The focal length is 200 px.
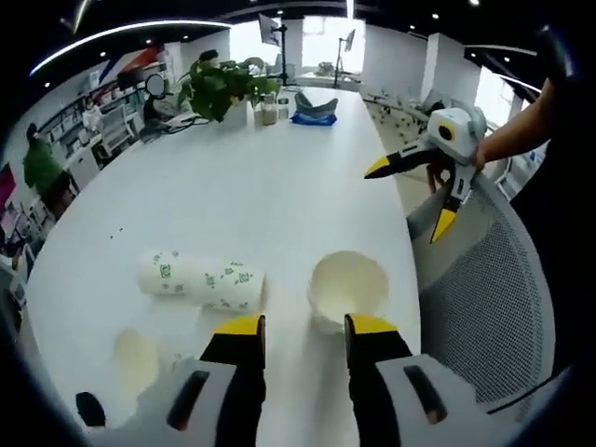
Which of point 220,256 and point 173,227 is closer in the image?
point 220,256

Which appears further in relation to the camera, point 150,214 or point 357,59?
point 357,59

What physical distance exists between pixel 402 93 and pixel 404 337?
509.8 cm

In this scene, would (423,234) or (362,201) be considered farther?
(362,201)

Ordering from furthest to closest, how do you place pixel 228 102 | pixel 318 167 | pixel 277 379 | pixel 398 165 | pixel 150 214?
1. pixel 228 102
2. pixel 318 167
3. pixel 150 214
4. pixel 398 165
5. pixel 277 379

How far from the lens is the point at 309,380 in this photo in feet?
0.56

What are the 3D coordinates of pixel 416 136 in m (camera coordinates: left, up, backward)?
(-2.074, 1.572, -2.893)

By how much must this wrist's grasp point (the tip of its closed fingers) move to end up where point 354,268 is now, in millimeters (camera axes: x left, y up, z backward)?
(-51, 8, -51)

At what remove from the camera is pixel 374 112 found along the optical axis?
363.7 centimetres

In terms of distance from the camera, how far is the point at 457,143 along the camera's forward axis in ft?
0.61

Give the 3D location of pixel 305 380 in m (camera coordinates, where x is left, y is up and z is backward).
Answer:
(-0.004, -0.178, -0.171)

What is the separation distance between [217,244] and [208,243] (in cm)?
1.8

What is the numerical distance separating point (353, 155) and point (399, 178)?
1789mm

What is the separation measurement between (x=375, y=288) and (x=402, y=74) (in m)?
5.21

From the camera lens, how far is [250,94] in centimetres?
60.3

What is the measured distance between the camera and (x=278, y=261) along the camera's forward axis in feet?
0.93

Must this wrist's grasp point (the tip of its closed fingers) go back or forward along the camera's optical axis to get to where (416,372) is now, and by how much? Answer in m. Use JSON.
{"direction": "back", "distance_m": 0.076}

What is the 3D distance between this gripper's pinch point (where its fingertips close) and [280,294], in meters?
0.14

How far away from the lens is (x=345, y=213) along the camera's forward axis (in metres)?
0.36

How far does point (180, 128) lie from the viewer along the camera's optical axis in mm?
732

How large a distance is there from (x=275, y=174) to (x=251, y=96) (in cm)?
42.9

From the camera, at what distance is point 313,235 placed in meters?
0.32

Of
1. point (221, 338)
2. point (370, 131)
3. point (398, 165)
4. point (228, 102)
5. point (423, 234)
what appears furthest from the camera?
point (370, 131)

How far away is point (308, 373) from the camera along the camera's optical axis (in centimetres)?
17.7

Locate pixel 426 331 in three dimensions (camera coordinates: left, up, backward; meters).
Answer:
(-0.185, -0.160, -0.217)

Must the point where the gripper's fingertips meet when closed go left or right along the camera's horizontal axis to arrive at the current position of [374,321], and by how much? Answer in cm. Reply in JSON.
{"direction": "right", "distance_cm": 4.2}

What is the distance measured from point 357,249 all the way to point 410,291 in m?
0.11
